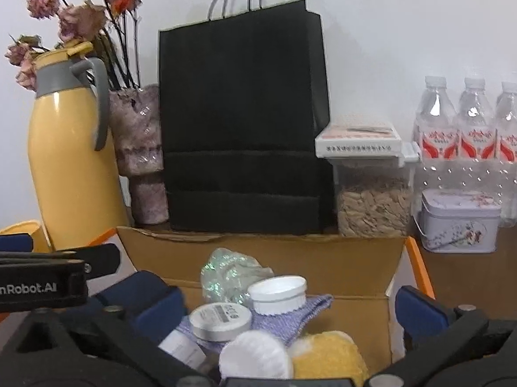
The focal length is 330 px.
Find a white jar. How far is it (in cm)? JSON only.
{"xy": [277, 294], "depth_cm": 21.3}
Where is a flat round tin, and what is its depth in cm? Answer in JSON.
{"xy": [220, 321], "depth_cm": 19.7}
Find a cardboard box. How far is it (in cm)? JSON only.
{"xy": [385, 266], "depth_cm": 30.1}
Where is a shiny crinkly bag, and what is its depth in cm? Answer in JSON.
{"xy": [228, 273], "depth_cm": 28.6}
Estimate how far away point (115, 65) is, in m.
0.49
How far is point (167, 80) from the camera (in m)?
0.46
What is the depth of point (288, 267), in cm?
32.0
